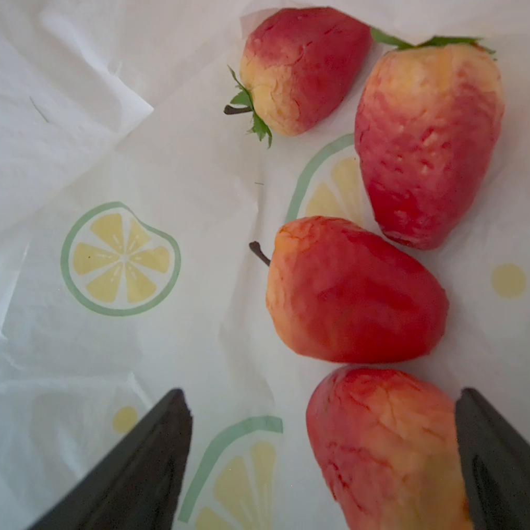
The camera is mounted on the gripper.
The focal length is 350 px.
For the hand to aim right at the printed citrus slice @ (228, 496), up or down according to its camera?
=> down
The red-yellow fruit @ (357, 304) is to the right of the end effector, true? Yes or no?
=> yes
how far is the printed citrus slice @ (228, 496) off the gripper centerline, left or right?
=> 4.3 centimetres to the left
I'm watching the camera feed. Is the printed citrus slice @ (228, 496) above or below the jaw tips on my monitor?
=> below
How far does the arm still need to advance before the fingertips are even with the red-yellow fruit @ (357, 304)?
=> 3.9 centimetres
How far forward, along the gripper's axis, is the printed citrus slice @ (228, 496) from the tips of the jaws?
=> 3.5 centimetres
